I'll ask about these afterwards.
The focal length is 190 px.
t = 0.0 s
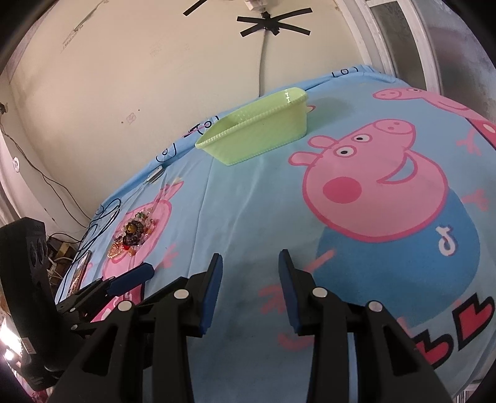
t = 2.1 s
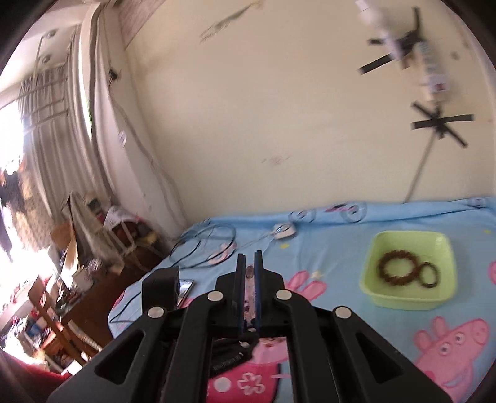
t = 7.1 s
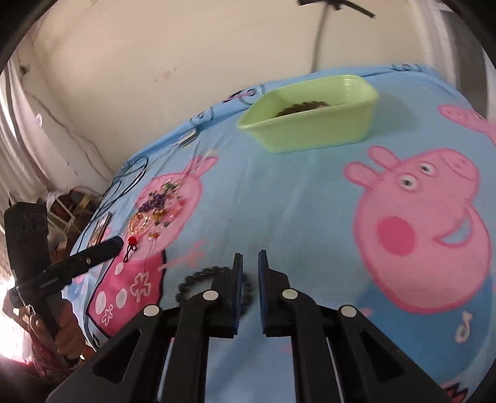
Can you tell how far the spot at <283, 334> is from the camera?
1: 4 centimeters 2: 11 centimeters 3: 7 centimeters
3: 7 centimeters
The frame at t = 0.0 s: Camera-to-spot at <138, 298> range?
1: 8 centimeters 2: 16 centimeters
2: 16 centimeters
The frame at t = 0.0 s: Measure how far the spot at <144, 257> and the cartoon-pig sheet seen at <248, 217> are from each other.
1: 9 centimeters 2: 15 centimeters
2: 15 centimeters
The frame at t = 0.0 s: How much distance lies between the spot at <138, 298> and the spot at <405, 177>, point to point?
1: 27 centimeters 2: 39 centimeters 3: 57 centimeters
1: 27 centimeters
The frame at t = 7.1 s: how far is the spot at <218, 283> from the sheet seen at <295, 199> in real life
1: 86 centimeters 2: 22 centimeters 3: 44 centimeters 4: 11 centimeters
4: 11 centimeters
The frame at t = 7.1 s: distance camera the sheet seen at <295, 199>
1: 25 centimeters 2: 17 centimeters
2: 17 centimeters
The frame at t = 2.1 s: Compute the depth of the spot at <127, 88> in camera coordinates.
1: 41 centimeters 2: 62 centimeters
2: 62 centimeters
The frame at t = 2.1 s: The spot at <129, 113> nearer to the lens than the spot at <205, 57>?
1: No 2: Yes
1: No
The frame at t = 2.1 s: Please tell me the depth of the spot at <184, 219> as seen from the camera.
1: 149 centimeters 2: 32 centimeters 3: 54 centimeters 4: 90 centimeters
4: 90 centimeters
